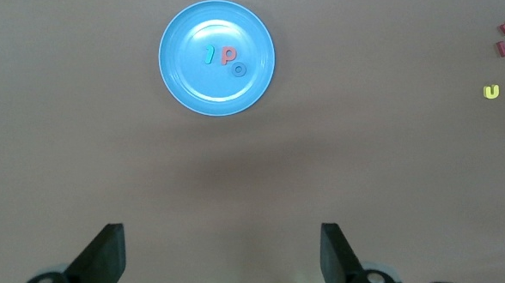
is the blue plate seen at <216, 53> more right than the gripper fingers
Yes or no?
no

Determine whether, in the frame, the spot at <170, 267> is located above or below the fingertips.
below

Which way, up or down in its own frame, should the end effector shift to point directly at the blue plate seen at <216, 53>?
up

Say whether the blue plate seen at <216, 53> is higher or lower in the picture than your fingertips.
higher

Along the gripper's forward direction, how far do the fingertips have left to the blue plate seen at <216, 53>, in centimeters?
43.0cm

